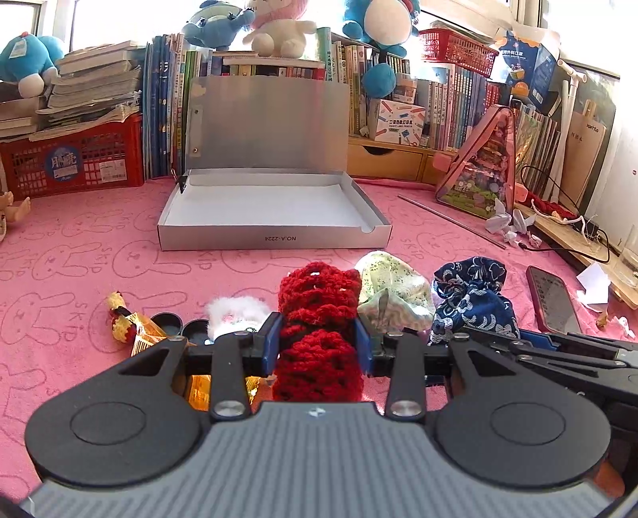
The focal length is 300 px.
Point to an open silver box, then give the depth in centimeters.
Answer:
(275, 207), 46.3 centimeters

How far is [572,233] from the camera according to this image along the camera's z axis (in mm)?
490

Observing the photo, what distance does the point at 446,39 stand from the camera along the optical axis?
54.5 cm

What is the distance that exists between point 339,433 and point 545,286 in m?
0.455

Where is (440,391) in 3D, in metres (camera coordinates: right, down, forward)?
(0.102, 0.118, 0.217)

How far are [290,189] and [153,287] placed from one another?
31.9 centimetres

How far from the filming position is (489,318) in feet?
0.554

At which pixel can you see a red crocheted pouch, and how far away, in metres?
(319, 315), 0.136 metres

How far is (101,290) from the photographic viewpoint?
0.255m

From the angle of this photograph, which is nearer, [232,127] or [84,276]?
[84,276]

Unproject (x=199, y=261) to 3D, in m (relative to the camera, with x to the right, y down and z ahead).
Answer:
(-0.137, 0.012, 0.326)

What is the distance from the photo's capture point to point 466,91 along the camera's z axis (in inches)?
24.33

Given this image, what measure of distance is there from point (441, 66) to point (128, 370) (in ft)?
2.678

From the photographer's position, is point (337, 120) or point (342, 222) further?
point (337, 120)

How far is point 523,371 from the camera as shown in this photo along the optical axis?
0.217 ft

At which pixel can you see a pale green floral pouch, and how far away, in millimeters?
(393, 293), 231 millimeters

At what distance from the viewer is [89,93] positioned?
37.2 cm

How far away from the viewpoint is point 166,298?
0.267 m

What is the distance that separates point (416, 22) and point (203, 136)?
0.627 m

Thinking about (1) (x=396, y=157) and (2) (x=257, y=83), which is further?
(1) (x=396, y=157)
